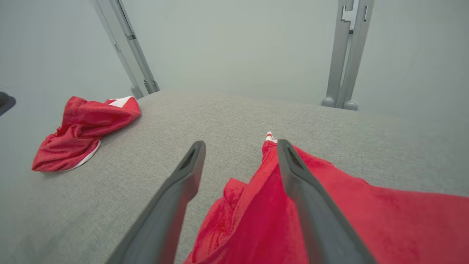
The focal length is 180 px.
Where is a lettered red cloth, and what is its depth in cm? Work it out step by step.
Pixel: (93, 118)
Edges: (64, 111), (97, 149)
Span in the image = sqrt((97 - 64)^2 + (149 - 111)^2) = 50 px
Physical span: about 8.7 cm
Distance from the camera = focal length * physical span / span in the image = 180 * 8.7 / 50 = 31.3 cm
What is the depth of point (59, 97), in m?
0.813
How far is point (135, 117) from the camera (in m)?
0.406
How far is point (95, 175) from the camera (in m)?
0.292
